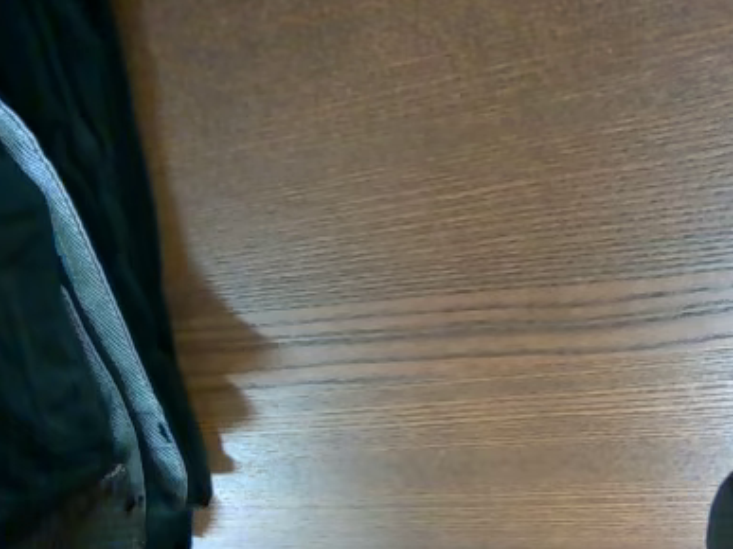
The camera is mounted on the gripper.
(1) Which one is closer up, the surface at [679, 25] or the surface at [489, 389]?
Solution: The surface at [679, 25].
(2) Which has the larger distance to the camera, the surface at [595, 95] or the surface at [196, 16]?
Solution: The surface at [196, 16].
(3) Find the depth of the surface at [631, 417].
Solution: 0.231 metres.
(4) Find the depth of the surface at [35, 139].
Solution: 0.250 metres.
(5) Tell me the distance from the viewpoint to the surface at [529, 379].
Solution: 0.239 metres.
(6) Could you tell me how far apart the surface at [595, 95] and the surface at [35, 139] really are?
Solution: 0.210 metres.
